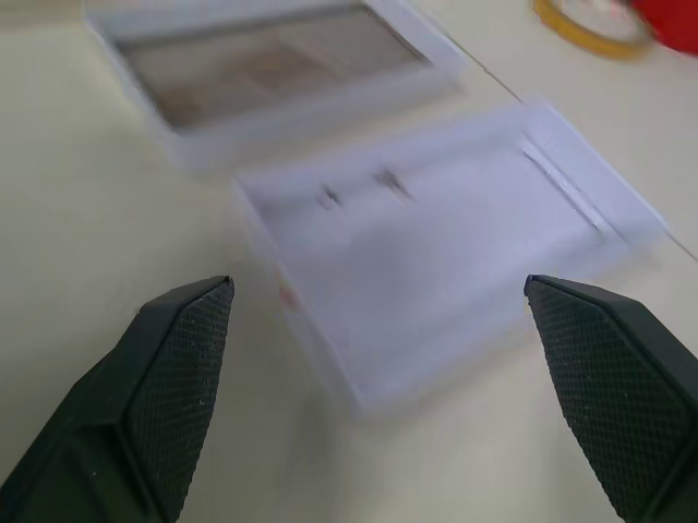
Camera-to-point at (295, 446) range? Along the camera's viewing axis, the point at (295, 446) is 13.6 cm out.
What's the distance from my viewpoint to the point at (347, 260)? The estimated depth of the point at (347, 260) from the camera is 18.3 cm.
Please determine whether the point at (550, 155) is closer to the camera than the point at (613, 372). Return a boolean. False
